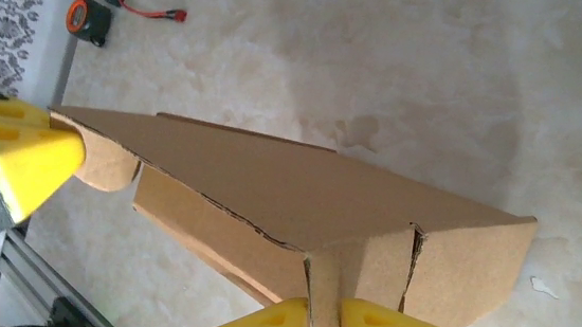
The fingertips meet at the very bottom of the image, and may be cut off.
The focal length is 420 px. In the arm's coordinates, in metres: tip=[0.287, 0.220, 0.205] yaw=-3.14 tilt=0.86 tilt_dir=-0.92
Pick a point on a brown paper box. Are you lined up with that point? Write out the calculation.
Brown paper box: at (439, 241)
Going straight down, the gripper lands at: (409, 297)
Offset right in the image ≈ 0.010 m
Offset up in the image ≈ 0.017 m
Image right, in the arm's axes = (cos(yaw), sin(yaw)) = (cos(-3.14), sin(-3.14)) = (-1.000, -0.002)
Image up, in the arm's axes = (-sin(yaw), cos(yaw)) = (0.002, -1.000)
Move = offset right × image right + offset up × image up = 0.010 × (-1.000, -0.002) + 0.017 × (0.002, -1.000) = (-0.010, -0.017) m
Goal = tip + move = (0.287, 0.220) + (-0.010, -0.017) = (0.277, 0.203) m
Length of the move = √((-0.010)² + (-0.017)²) = 0.01972 m
Lined up (within 0.02 m)? 0.01972 < 0.02, so yes
